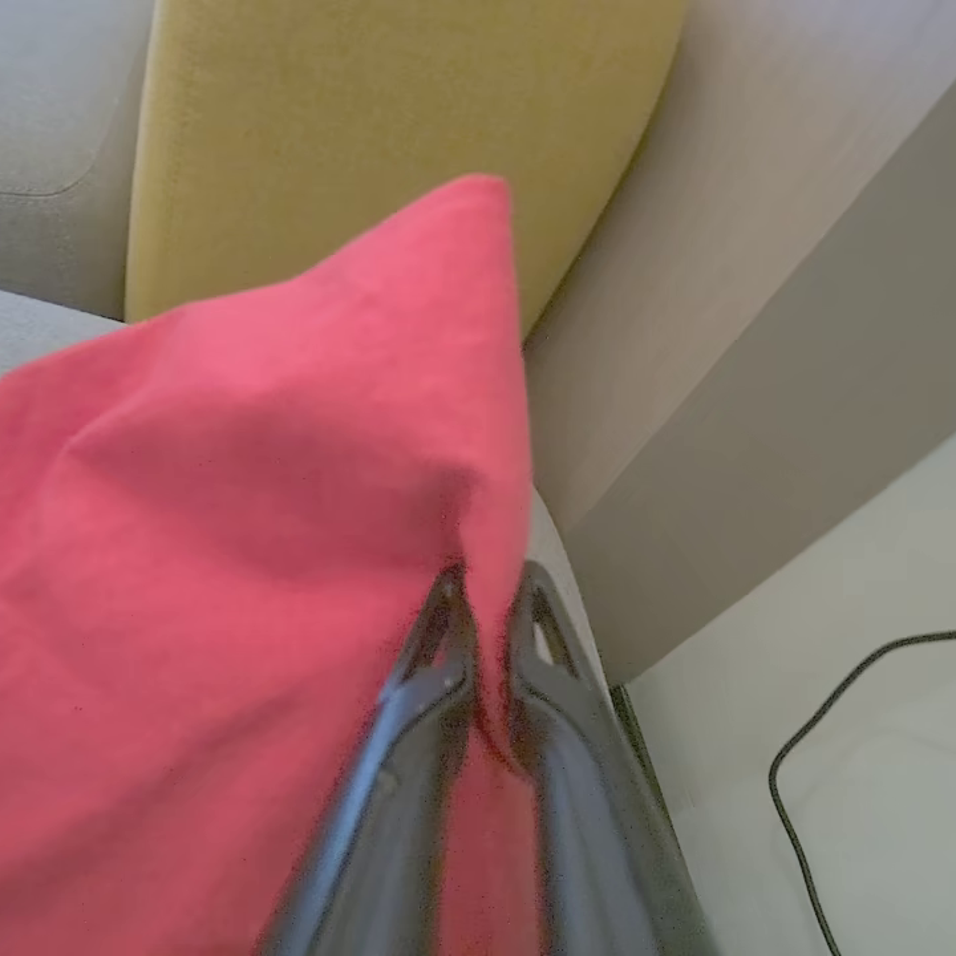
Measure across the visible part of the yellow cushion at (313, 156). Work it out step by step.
Physical size ≈ 32.3 cm
Endpoints: (137, 149), (628, 170)
Size in the image = √((628 - 137)² + (170 - 149)²) = 491 px
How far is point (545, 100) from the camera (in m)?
0.394
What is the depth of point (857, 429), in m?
0.415
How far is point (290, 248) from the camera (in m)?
0.441
